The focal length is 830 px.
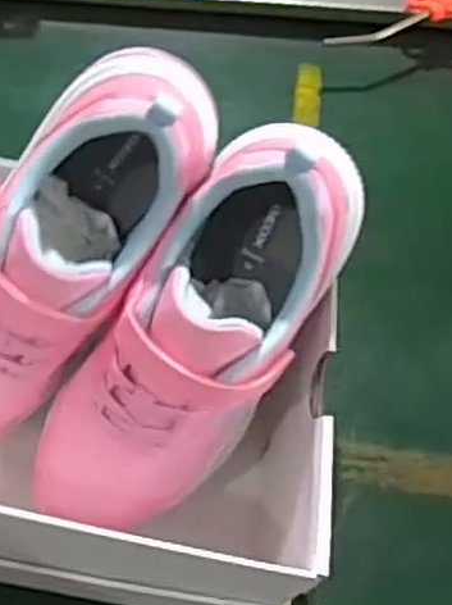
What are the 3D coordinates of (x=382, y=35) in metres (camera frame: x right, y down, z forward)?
(0.120, -0.209, 0.663)

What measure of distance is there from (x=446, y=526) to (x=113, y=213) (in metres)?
0.26

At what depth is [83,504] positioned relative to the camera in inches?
16.76

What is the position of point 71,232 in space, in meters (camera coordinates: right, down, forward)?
(-0.078, -0.035, 0.406)

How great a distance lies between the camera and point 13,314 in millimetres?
369

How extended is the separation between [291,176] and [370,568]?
246mm

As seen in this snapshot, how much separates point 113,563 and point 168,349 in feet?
0.46

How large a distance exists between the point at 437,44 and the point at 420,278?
0.24 m

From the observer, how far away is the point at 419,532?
49.0 cm

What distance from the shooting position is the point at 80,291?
355 mm

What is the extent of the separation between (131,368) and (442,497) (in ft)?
0.72

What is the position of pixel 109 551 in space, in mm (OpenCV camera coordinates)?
(-61, 129, 431)

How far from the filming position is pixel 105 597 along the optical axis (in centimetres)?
44.4

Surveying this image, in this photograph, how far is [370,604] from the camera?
1.548ft

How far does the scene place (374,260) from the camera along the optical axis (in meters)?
0.87

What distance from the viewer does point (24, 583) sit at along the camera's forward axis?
45.0 centimetres

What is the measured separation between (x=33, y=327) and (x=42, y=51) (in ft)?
1.28

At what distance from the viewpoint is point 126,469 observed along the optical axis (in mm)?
414
